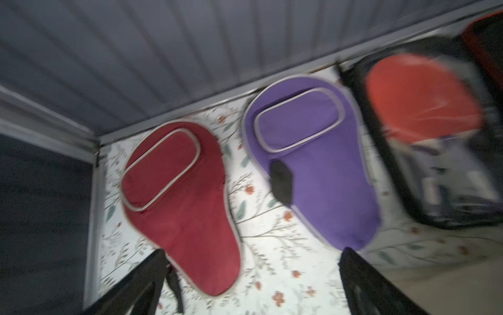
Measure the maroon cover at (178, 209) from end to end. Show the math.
Real size ≈ 25.1 cm
Edges: (162, 125), (193, 285)
Apparent size = √((193 − 162)² + (285 − 125)²) = 163 px
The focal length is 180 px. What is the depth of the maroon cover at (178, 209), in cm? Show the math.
Distance from the camera = focal length × real size ÷ apparent size = 180 × 25.1 ÷ 163 = 27.7 cm
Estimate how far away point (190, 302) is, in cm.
26.8
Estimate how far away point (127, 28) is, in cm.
25.4
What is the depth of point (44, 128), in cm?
33.8
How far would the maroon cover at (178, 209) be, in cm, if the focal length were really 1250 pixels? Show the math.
Distance from the camera = focal length × real size ÷ apparent size = 1250 × 25.1 ÷ 163 = 192.5 cm
